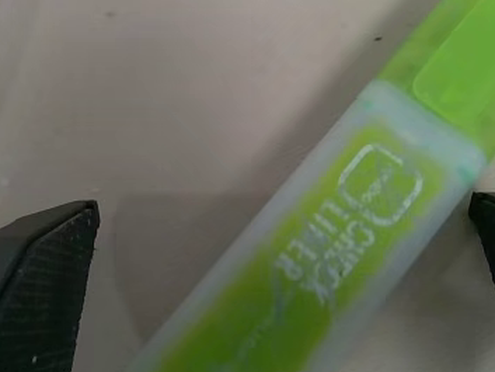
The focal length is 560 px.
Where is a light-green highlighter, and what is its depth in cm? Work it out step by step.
Position in the image: (233, 365)
Edge pixels: (274, 196), (392, 287)
Size in pixels = √((392 - 274)² + (287 - 196)²) = 149 px
Actual size ≈ 2.3 cm
Depth = focal length × actual size / size in pixels = 560 × 2.3 / 149 = 8.6 cm
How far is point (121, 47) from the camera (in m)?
0.118
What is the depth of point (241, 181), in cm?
10.7
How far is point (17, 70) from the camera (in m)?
0.118
